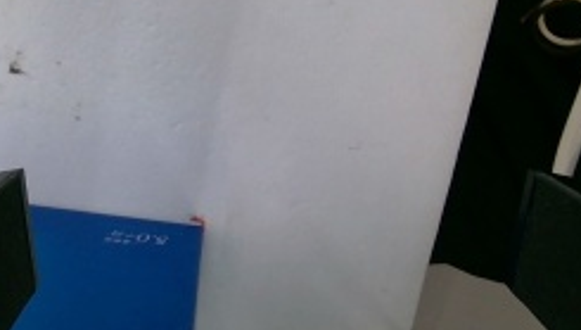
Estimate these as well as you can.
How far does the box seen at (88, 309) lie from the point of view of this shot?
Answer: 20.4cm
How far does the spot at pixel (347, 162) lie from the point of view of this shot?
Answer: 30.9cm
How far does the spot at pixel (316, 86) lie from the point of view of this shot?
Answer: 29.5cm
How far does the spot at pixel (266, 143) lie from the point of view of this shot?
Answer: 30.0cm
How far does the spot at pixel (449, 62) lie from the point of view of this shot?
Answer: 30.1cm
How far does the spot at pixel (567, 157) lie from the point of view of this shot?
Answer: 40.7cm
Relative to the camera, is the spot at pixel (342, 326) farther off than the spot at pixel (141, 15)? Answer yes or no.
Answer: Yes
